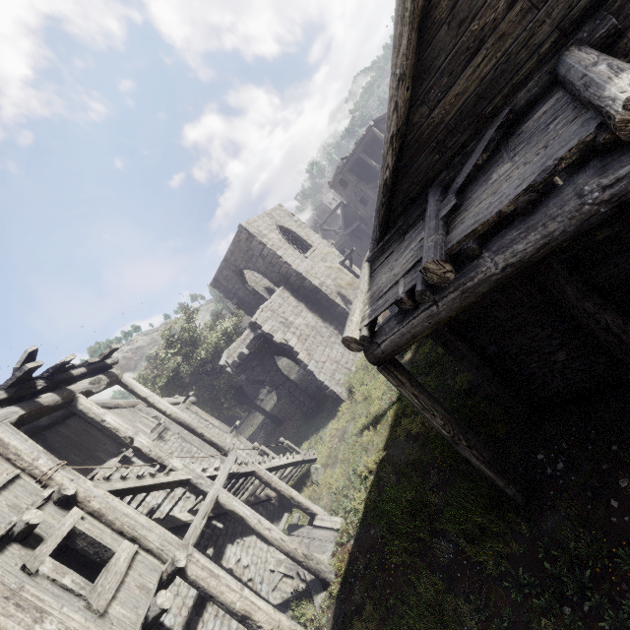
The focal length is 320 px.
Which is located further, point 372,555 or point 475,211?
point 372,555

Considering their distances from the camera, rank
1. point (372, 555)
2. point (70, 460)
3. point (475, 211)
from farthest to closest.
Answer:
point (70, 460)
point (372, 555)
point (475, 211)

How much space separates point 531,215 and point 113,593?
8760mm

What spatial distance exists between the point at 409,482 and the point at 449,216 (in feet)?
26.4

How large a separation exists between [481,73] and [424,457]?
9.09 m

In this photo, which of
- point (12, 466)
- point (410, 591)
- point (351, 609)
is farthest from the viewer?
point (351, 609)

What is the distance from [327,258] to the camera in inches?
932

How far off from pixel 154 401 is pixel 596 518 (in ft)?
39.0

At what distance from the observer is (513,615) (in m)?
5.17

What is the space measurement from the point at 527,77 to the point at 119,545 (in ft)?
35.4

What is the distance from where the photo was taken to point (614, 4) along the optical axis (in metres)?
3.66

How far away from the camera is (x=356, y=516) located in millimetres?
10367

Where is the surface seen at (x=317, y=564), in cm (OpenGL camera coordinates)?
(7, -736, -930)

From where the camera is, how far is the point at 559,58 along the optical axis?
4012 mm

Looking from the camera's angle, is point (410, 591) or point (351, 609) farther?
point (351, 609)

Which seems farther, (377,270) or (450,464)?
(450,464)

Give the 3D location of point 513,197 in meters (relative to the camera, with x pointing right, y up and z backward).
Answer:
(2.21, 1.31, -3.51)

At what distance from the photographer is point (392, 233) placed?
660 centimetres

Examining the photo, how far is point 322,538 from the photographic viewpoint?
10.8m

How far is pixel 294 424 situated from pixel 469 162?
19.8 metres

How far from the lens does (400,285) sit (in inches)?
203

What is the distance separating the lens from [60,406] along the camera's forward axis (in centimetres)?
833

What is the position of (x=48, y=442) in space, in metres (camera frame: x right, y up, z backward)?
(-8.15, -3.90, -9.64)
